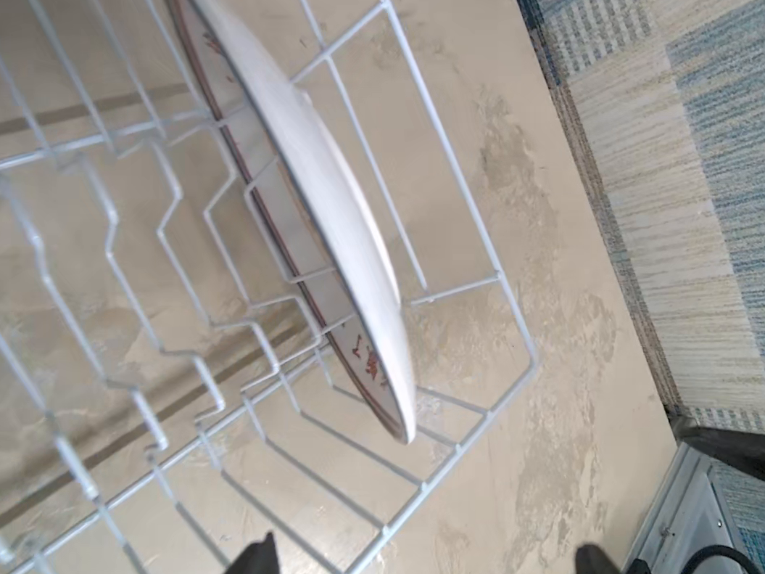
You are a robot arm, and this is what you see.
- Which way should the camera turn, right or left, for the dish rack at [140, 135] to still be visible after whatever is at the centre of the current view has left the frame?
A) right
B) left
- B
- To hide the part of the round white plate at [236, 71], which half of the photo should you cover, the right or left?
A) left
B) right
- A
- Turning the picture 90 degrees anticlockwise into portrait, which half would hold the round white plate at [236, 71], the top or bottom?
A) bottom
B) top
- A
